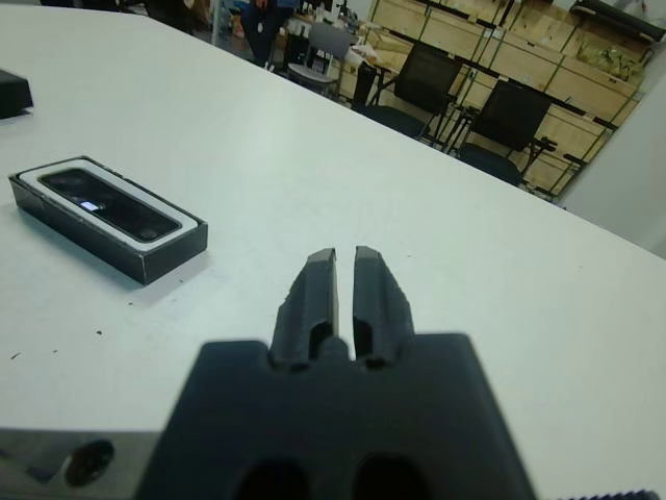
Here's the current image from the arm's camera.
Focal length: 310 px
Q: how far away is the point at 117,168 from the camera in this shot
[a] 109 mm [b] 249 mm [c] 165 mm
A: b
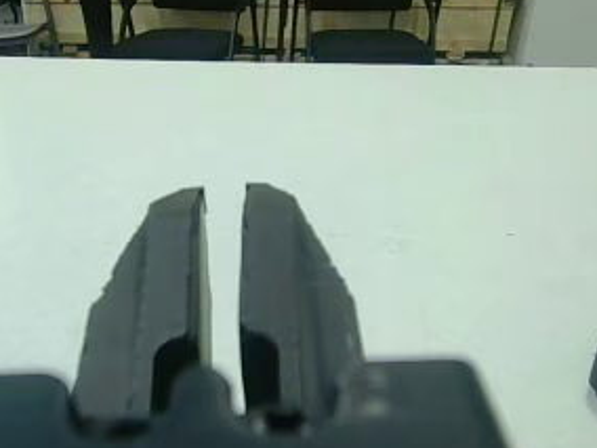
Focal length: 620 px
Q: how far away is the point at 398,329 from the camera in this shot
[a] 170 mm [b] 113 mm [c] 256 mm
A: c
